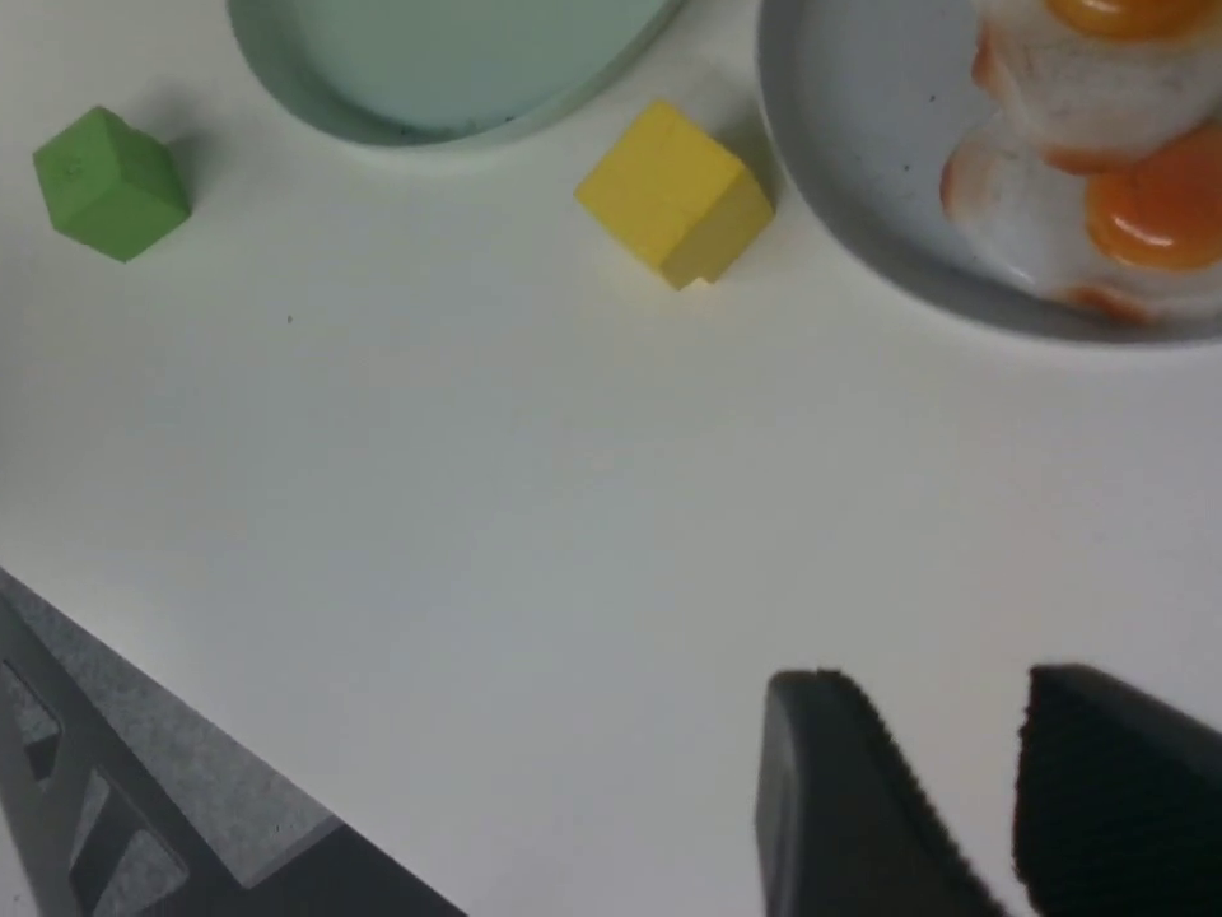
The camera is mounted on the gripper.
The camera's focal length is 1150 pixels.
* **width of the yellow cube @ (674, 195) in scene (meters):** 0.046
